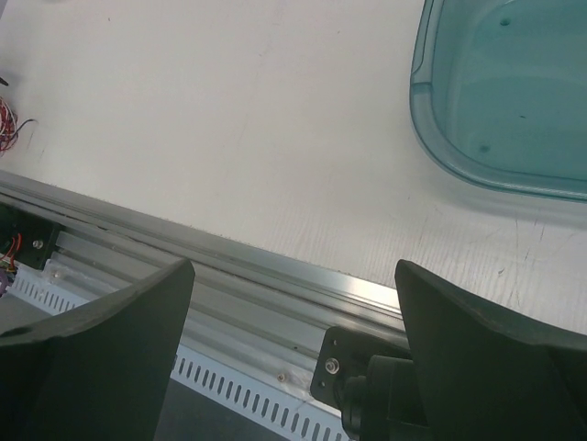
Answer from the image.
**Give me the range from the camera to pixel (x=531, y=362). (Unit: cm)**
6.3 centimetres.

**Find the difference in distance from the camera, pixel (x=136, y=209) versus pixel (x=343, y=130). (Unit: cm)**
8.0 centimetres.

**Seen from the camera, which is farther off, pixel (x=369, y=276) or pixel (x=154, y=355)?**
Pixel (x=369, y=276).

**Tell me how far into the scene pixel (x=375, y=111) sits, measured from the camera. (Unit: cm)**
37.8 centimetres.

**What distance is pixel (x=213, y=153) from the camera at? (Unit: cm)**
43.7 centimetres.

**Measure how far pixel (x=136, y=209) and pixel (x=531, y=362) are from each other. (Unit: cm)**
47.6 centimetres.

